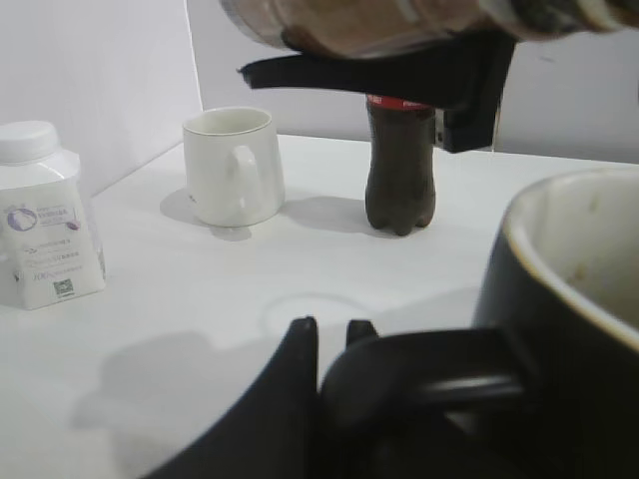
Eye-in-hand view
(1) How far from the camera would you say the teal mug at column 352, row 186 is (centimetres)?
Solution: Teal mug not found
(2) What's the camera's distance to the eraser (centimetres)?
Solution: Eraser not visible
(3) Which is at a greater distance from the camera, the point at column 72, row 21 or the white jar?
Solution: point at column 72, row 21
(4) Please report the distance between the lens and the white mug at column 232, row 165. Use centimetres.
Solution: 41.2
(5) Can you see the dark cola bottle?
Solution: Yes
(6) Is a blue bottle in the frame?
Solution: No
